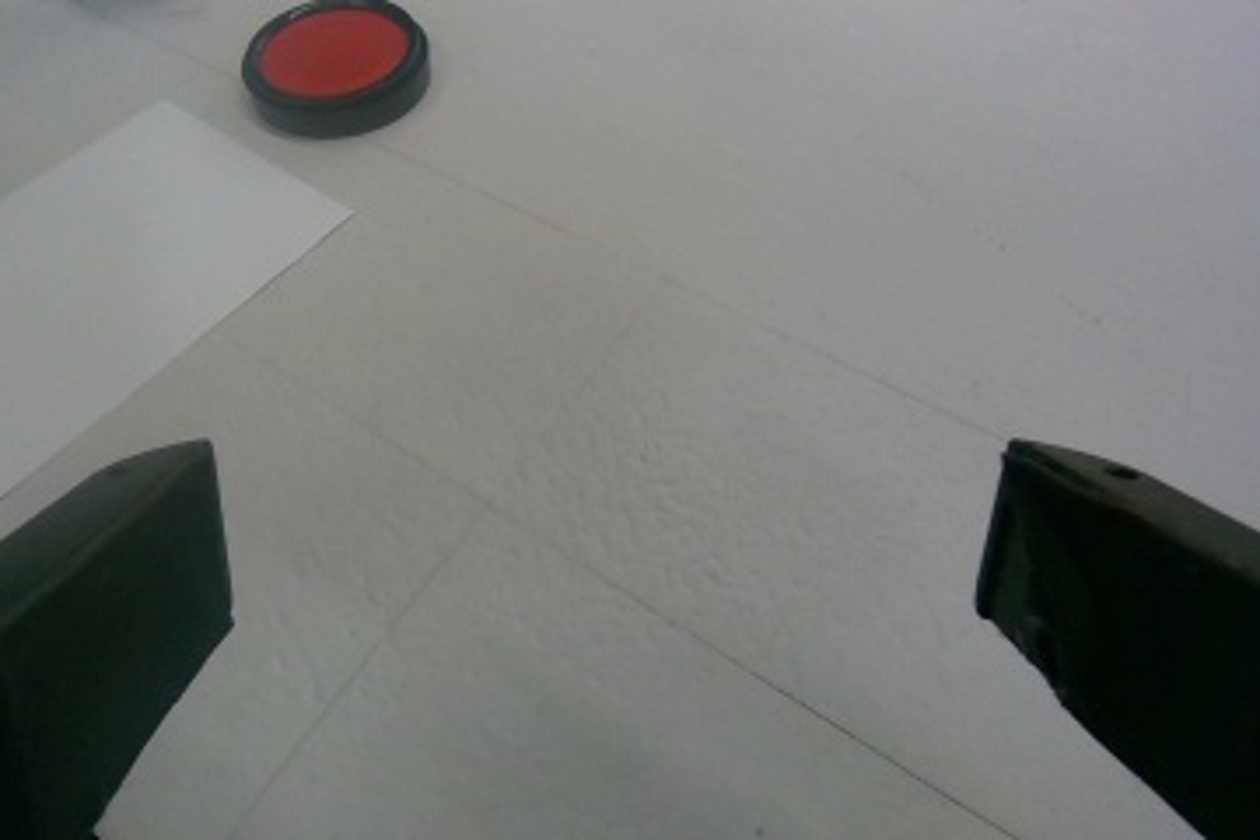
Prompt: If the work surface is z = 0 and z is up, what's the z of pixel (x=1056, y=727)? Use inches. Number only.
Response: 0.0

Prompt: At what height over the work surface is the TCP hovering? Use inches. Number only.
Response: 3.1

